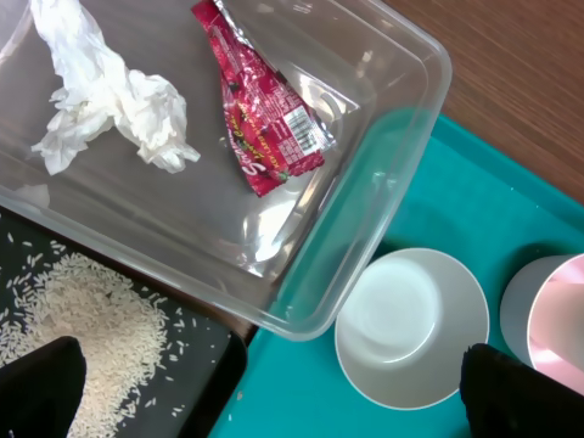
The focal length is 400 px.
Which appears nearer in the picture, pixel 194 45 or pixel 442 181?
pixel 194 45

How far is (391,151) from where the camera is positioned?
0.24m

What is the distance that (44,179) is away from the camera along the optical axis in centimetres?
27.6

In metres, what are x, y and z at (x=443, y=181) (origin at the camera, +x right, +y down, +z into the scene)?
(0.128, -0.031, 0.340)

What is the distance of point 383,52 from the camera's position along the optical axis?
0.25 m

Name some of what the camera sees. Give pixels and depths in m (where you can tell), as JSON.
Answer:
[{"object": "crumpled tissue", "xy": [110, 104], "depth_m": 0.237}, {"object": "red wrapper", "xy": [263, 122], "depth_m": 0.280}, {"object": "clear tub", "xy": [396, 134]}]

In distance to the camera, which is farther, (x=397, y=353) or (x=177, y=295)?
(x=397, y=353)

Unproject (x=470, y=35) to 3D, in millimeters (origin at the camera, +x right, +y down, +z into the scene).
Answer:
(152, -156, 342)

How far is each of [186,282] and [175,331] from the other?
4.25 inches

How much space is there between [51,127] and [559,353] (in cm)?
40.1

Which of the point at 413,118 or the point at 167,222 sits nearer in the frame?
the point at 413,118

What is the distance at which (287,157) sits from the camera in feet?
0.94

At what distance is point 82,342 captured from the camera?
28.8cm

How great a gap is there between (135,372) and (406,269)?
0.23 metres

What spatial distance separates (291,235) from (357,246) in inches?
4.11

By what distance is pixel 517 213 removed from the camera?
355 mm

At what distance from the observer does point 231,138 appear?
281 mm

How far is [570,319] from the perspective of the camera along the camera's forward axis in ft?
1.00
